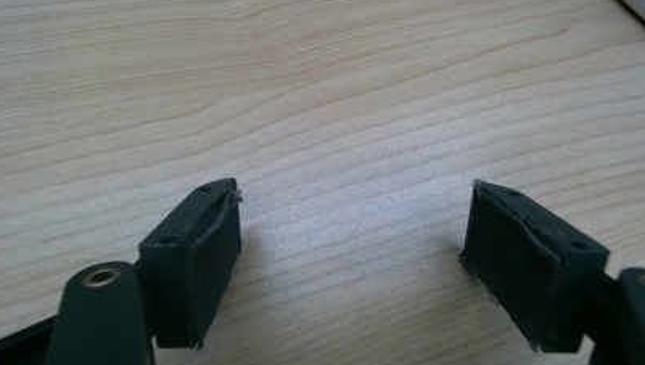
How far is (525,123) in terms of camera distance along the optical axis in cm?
13.9

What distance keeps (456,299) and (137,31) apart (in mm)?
165

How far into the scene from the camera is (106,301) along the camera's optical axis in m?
0.055

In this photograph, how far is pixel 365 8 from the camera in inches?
6.53

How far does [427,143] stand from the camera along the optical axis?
5.19 inches

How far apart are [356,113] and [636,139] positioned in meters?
0.111

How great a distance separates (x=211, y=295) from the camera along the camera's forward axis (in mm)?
73

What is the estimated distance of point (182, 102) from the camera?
135 millimetres

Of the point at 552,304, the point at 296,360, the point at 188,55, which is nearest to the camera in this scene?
the point at 552,304

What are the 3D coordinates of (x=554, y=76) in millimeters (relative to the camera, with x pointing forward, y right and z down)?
(152, 101, -46)

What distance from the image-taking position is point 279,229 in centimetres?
11.4

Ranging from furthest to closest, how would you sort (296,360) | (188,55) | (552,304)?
(188,55)
(296,360)
(552,304)

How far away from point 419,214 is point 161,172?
0.090 metres

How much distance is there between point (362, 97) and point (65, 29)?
13.3 cm

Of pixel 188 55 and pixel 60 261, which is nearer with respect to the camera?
pixel 60 261

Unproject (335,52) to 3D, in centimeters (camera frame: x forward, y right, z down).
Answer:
(15.1, 0.6, -5.6)

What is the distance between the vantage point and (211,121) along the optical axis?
0.131m

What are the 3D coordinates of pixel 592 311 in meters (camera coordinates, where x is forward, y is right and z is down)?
(0.060, 0.047, 0.022)

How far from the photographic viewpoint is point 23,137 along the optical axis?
124mm

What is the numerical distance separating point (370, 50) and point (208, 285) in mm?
122

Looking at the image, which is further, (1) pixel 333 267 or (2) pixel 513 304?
(1) pixel 333 267

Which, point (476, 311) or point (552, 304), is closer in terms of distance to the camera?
point (552, 304)

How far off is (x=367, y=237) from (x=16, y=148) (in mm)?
126
